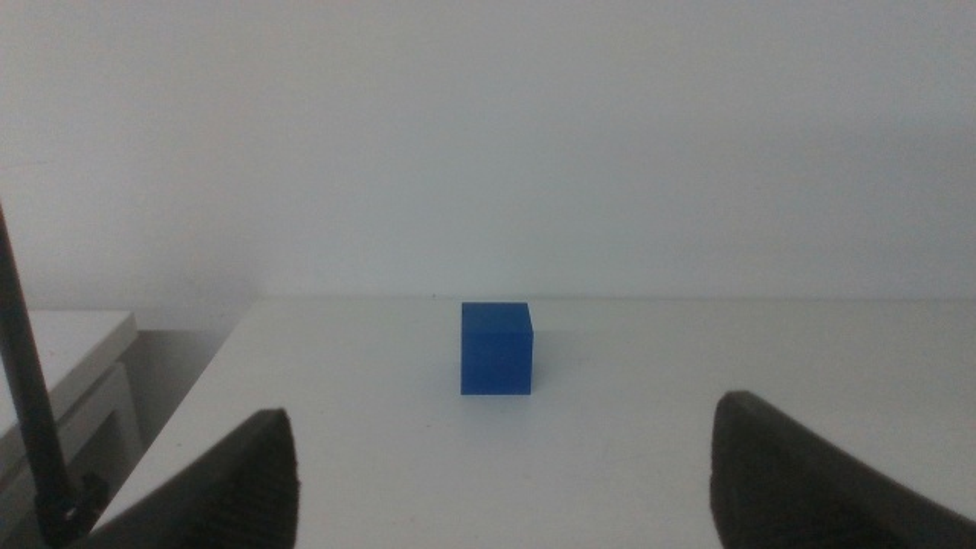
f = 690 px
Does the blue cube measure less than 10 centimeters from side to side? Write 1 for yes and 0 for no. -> 1
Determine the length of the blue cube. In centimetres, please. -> About 6.8 centimeters.
